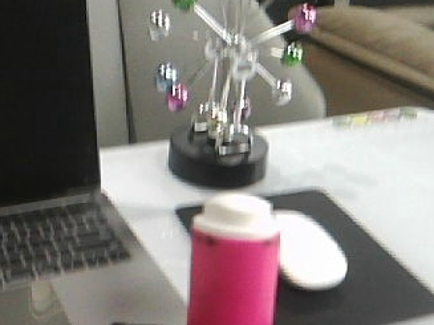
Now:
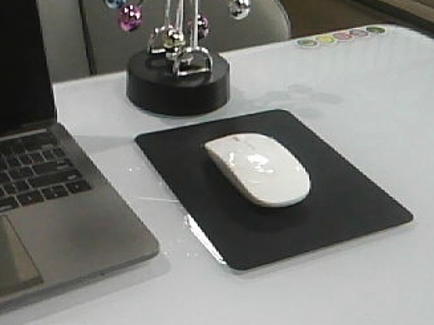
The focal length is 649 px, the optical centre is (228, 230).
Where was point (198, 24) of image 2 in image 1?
[242, 108]
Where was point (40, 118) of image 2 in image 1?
[84, 184]
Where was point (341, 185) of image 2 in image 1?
[376, 269]
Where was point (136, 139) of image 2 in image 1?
[176, 211]
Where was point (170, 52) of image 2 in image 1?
[212, 131]
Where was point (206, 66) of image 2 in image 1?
[246, 145]
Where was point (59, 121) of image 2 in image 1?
[102, 189]
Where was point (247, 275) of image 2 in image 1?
out of view
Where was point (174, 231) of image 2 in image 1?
hidden
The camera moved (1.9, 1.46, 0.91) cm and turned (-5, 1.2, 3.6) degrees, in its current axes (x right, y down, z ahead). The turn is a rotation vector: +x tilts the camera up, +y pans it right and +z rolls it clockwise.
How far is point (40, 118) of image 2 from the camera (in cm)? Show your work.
In image 1: (84, 184)
Lens distortion: small
With the camera's turn undone = (84, 184) rotated by (5, -1.2, -3.6) degrees = (64, 136)
Shift in x = 64 - 40 = 24 px
Pixels from centre = 64 - 228 = -164 px
Depth = (focal length * move right - pixels from centre * move ahead) / shift = (649 * 1.9 - (-164) * 0.91) / 24 = (1233.1 - (-149.24)) / 24 = 1382.34 / 24 = 57.6 cm
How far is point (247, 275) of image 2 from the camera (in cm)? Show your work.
In image 1: out of view, so can't triangulate
Depth by eye ~ 45.5 cm
